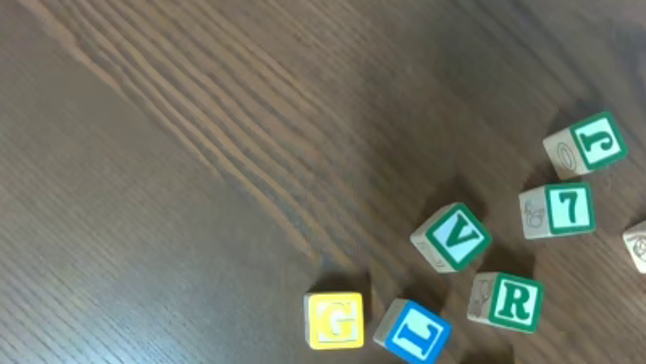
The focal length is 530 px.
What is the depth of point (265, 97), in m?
0.329
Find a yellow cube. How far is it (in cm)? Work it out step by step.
Location: (335, 317)
Edges: (306, 321), (362, 321)
Span in the image = 362 − 306 = 56 px
Physical span ≈ 3.1 cm
Depth = focal length × physical span ÷ span in the image = 530 × 3.1 ÷ 56 = 29.3 cm
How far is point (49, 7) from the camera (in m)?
0.321
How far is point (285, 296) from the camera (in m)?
0.320
